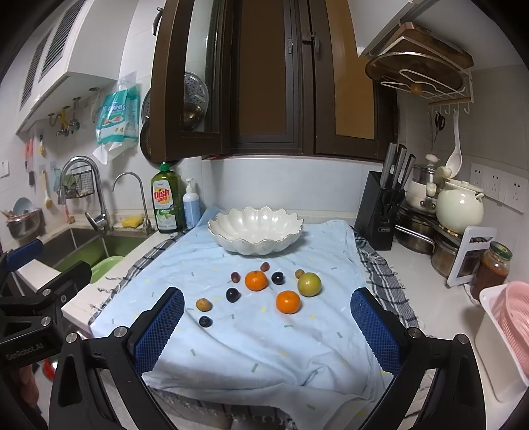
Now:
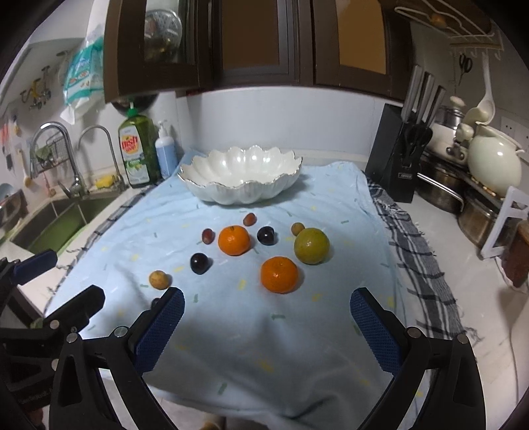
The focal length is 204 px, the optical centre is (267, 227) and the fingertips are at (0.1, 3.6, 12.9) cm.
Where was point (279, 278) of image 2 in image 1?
[288, 303]
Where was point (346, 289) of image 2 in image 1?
[333, 312]
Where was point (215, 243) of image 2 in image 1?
[242, 282]
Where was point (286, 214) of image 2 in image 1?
[291, 263]
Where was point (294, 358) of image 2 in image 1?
[300, 349]
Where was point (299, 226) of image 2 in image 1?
[300, 271]
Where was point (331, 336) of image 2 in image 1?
[322, 337]
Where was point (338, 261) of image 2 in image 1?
[327, 294]
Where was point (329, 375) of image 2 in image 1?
[321, 357]
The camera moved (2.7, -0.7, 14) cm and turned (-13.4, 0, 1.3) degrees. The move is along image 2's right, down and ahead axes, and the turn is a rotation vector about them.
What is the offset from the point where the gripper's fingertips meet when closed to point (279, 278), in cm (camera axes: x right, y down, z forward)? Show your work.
In image 1: (288, 303)
Lens distortion: too large to triangulate
Depth by eye ≈ 22.4 cm
Right of the camera = (x - centre x) · depth / focal length = (279 - 267) · 22.4 / 204 = 1.3 cm
Down from the camera = (y - centre y) · depth / focal length = (278 - 227) · 22.4 / 204 = 5.6 cm
Offset = (right, down, depth) - fingertips = (1.3, 5.6, 22.4) - (0.1, 3.6, 12.9) = (1.2, 2.0, 9.5) cm
Between the fingers? no
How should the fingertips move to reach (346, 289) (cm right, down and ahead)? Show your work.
In image 1: (333, 312)
Lens distortion: too large to triangulate
Depth by eye ≈ 23.4 cm
Right of the camera ≈ 9.9 cm
Down from the camera ≈ 7.8 cm
Offset = (right, down, depth) - fingertips = (9.9, 7.8, 23.4) - (0.1, 3.6, 12.9) = (9.8, 4.2, 10.5) cm
Between the fingers? no
